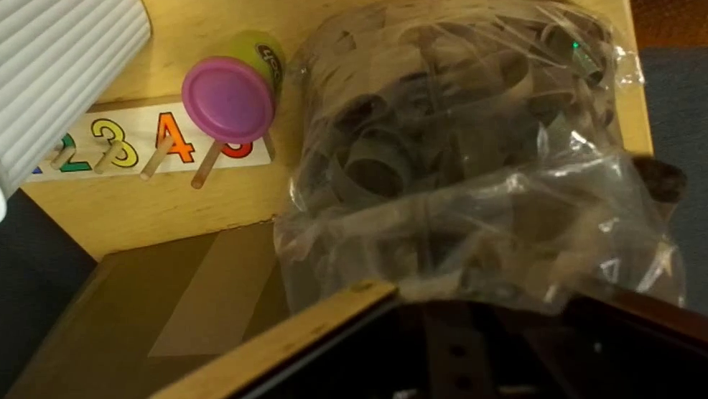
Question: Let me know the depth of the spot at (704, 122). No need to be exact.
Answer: 1.14 metres

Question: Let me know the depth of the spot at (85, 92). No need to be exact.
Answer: 0.26 metres

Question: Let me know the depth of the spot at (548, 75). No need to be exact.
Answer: 0.21 metres

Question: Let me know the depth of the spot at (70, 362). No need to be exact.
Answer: 0.36 metres

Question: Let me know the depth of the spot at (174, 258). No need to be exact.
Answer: 0.42 metres

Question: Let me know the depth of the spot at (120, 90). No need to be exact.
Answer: 0.36 metres

